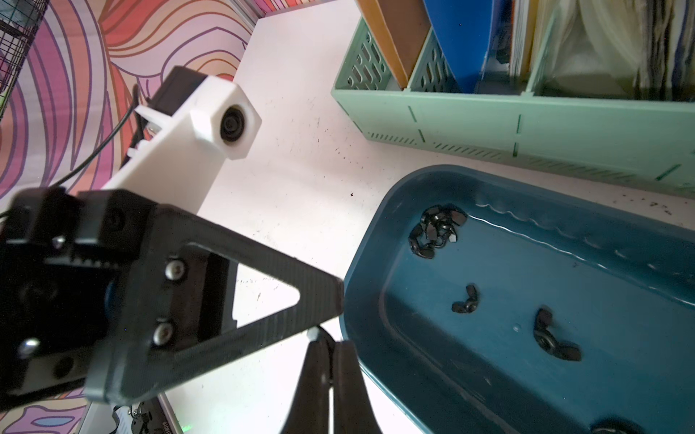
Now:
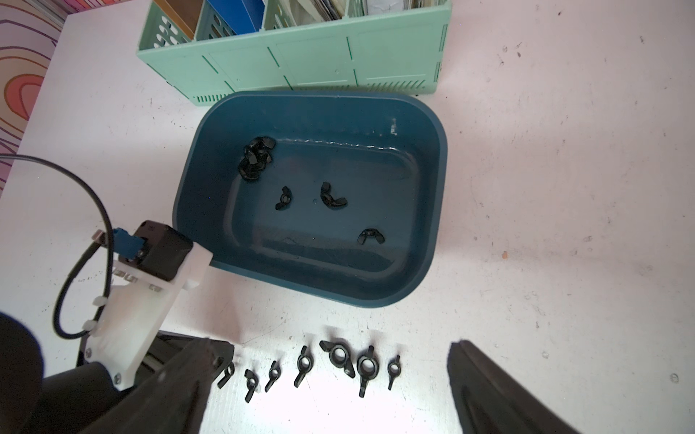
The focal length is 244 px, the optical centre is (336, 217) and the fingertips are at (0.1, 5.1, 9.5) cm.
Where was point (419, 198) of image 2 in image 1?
out of view
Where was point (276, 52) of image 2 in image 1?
[529, 120]
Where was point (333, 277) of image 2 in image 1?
out of view
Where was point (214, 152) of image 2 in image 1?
[392, 215]
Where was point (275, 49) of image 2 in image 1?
[531, 118]
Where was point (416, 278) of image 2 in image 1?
out of view
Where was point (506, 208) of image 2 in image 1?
out of view
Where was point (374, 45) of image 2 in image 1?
out of view
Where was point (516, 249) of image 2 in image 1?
out of view
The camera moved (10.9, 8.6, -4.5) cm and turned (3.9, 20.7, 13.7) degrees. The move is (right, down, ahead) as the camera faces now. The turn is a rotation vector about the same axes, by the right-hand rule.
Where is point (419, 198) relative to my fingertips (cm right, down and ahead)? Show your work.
In image 1: out of view, so can't triangulate
Estimated depth: about 24.6 cm
Right of the camera = (x - centre x) * depth / focal length = (419 - 336) * 24.6 / 244 = 8.4 cm
Down from the camera = (y - centre y) * depth / focal length = (198 - 217) * 24.6 / 244 = -1.9 cm
Offset = (right, down, depth) - fingertips = (8.4, -1.9, 24.6) - (0.1, 5.1, 9.5) = (8.3, -7.0, 15.1) cm
Between the fingers? no
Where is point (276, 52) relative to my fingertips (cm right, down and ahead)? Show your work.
In image 1: (529, 120)
Lens distortion: small
Without the rotation = (529, 120) rotated by (-3.9, -20.7, -13.7) degrees = (392, 127)
Disparity in x = 392 - 276 = 116 px
Pixels from centre = 392 - 336 = 56 px
Depth = (focal length * move right - pixels from centre * move ahead) / disparity = (244 * 10.9 - 56 * (-4.5)) / 116 = (2659.6 - (-252)) / 116 = 2911.6 / 116 = 25.1 cm
Right of the camera: about -6.2 cm
Down from the camera: about -15.9 cm
Offset = (right, down, depth) - fingertips = (-6.2, -15.9, 25.1) - (0.1, 5.1, 9.5) = (-6.3, -21.0, 15.6) cm
Between the fingers? no
